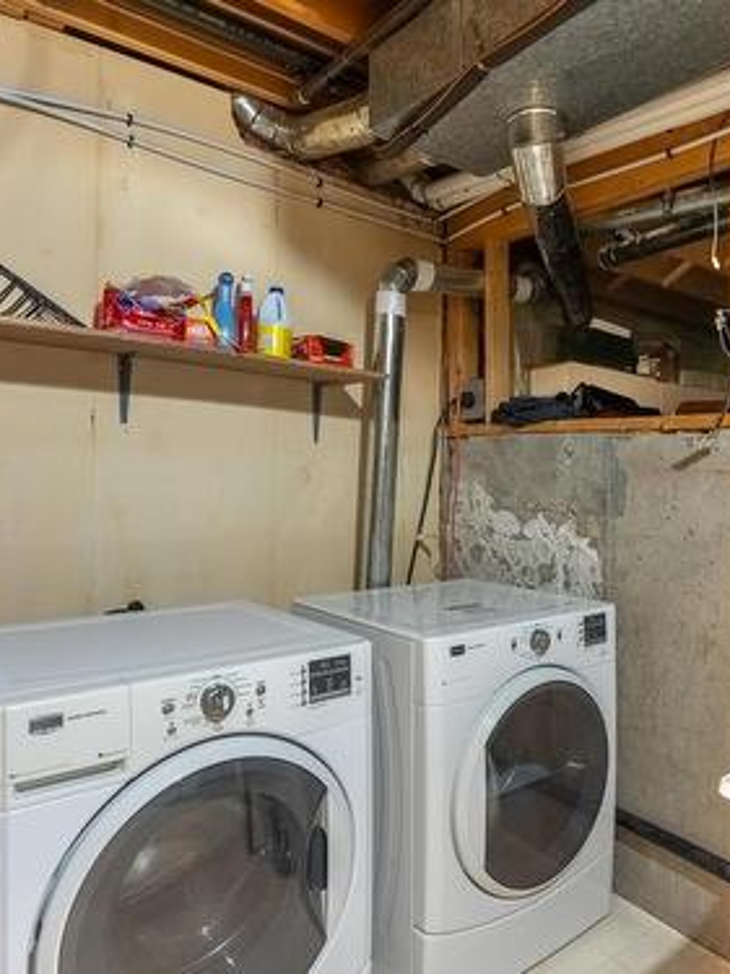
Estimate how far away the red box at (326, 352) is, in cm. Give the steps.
Edges: (293, 345), (353, 354)
Physical size ~ 19.6 cm
Size in the image = sqrt((353 - 293)**2 + (354 - 345)**2) = 61 px
Focal length ~ 700 px
Distance = focal length * physical size / size in the image = 700 * 19.6 / 61 = 224.9 cm
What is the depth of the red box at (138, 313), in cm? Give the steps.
Edges: (96, 306), (186, 320)
Physical size ~ 24.2 cm
Size in the image = sqrt((186 - 96)**2 + (320 - 306)**2) = 91 px
Distance = focal length * physical size / size in the image = 700 * 24.2 / 91 = 186.2 cm
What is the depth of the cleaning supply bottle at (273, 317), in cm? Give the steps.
Edges: (275, 284), (275, 357)
Physical size ~ 22.2 cm
Size in the image = 357 - 284 = 73 px
Distance = focal length * physical size / size in the image = 700 * 22.2 / 73 = 212.9 cm
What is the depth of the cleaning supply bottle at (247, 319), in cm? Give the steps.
Edges: (247, 277), (247, 352)
Physical size ~ 22.8 cm
Size in the image = 352 - 277 = 75 px
Distance = focal length * physical size / size in the image = 700 * 22.8 / 75 = 212.8 cm
